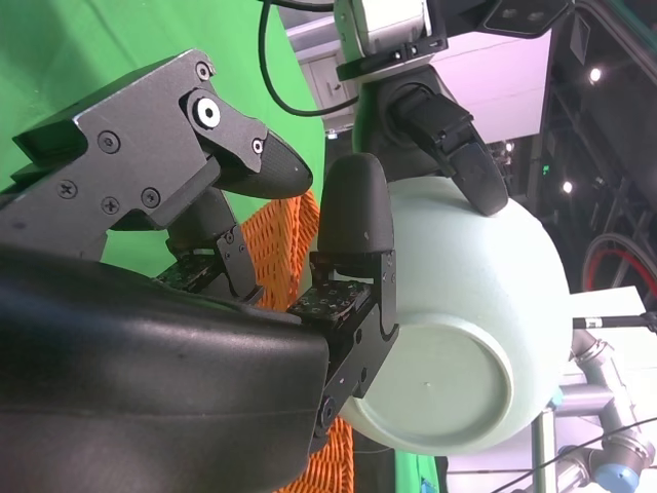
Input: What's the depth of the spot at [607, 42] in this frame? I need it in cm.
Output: 366.2cm, roughly.
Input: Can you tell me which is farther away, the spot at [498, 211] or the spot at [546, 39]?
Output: It would be the spot at [546, 39].
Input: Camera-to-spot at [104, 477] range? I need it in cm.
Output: The spot at [104, 477] sits about 6.1cm away.
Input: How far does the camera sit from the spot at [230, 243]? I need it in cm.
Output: That's 17.0cm.
